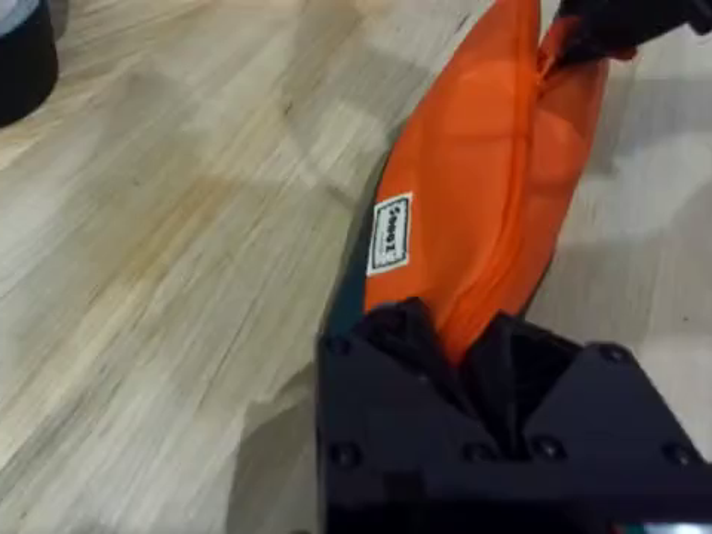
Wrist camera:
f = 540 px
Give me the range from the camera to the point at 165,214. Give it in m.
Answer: around 0.25 meters
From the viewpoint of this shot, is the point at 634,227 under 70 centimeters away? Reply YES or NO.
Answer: YES
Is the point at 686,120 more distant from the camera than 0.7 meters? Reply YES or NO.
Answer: NO
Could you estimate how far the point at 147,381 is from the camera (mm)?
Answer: around 212 millimeters
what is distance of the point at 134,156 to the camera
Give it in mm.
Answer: around 261 millimeters
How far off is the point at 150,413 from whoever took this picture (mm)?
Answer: around 207 millimeters
